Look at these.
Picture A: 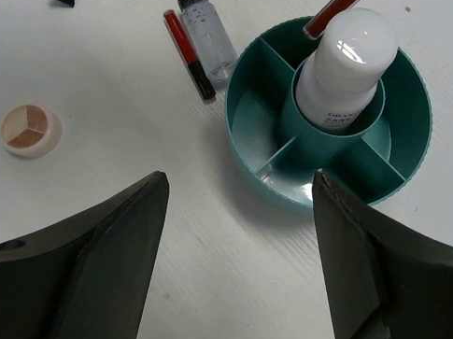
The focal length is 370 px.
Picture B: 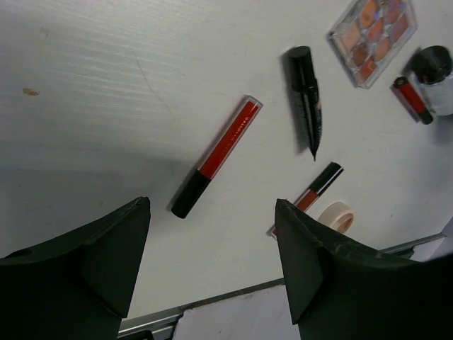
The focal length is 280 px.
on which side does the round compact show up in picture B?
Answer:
right
